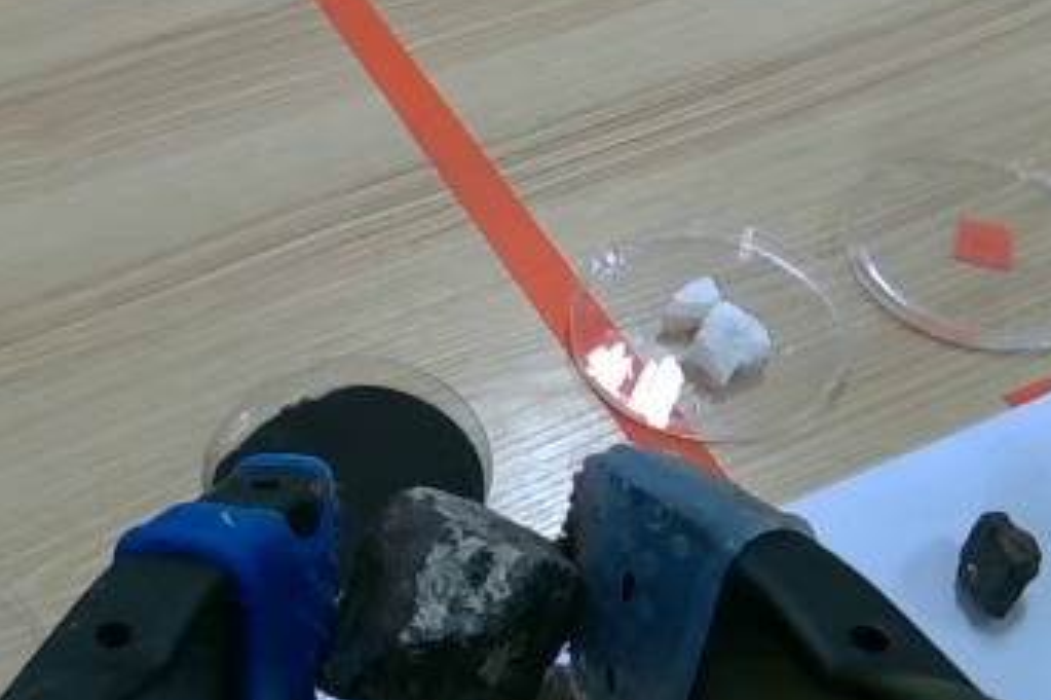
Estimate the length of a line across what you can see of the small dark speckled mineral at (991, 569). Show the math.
Actual size ≈ 2.5 cm
Endpoints: (968, 603), (1021, 528)
Size in pixels = √((1021 - 968)² + (603 - 528)²) = 92 px
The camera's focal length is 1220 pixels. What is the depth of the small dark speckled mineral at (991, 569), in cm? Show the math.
Distance from the camera = focal length · actual size / size in pixels = 1220 · 2.5 / 92 = 33.2 cm
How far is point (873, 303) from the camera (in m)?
0.403
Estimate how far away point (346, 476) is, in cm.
36.9
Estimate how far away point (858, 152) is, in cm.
44.5
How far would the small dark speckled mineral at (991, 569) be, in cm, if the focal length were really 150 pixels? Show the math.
Distance from the camera = focal length · actual size / size in pixels = 150 · 2.5 / 92 = 4.1 cm
